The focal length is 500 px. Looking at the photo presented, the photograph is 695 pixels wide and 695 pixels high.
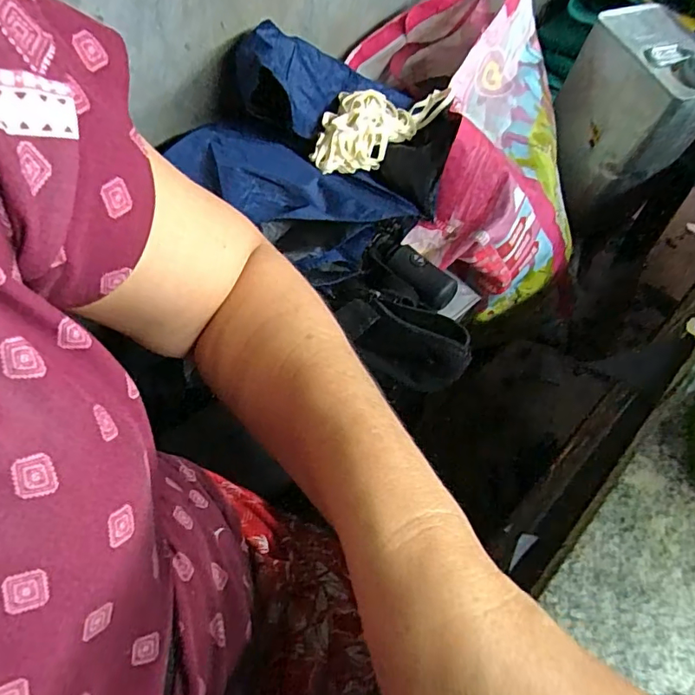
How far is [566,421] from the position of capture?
1136 mm

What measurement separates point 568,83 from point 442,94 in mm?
252

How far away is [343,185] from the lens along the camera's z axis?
1.493 ft

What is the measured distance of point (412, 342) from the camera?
37.8cm

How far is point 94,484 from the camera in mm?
182

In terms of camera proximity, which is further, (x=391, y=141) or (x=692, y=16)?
(x=692, y=16)

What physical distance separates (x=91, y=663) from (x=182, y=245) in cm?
17.6

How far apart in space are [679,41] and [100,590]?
769mm

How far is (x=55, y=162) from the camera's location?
16.6 cm

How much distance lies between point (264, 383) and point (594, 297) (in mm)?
1216

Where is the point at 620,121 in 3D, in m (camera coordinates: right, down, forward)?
(0.326, -0.270, 0.602)

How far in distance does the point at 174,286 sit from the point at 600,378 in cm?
112.2

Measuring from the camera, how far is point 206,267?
24.1cm

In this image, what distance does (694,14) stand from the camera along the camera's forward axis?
71.7 cm

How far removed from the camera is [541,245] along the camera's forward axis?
0.482 metres

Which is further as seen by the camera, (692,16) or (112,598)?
(692,16)

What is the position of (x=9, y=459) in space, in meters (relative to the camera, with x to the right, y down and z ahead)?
(-0.105, 0.035, 0.156)

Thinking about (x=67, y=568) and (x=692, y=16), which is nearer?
(x=67, y=568)

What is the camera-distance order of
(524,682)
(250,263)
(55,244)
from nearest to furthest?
(524,682) → (55,244) → (250,263)

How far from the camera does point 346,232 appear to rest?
0.423 metres

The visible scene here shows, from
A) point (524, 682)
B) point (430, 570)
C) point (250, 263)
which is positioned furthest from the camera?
point (250, 263)

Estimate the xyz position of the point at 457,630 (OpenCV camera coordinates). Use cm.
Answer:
(3.0, 7.7, 13.7)

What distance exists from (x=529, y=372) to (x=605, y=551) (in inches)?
37.45
